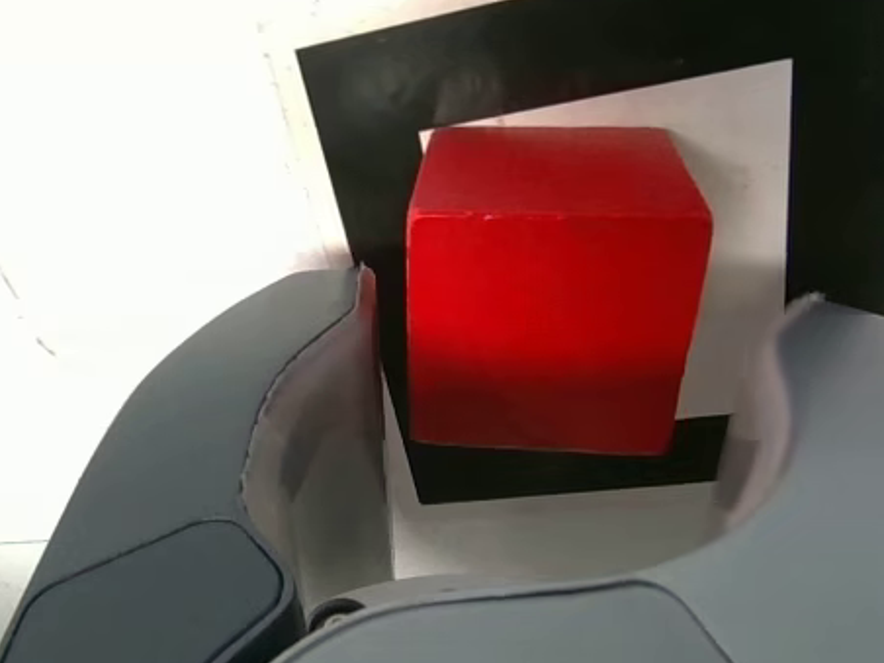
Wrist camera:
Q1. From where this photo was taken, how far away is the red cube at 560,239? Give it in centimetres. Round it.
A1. 10 cm

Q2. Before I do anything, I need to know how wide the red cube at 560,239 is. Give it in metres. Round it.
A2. 0.04 m

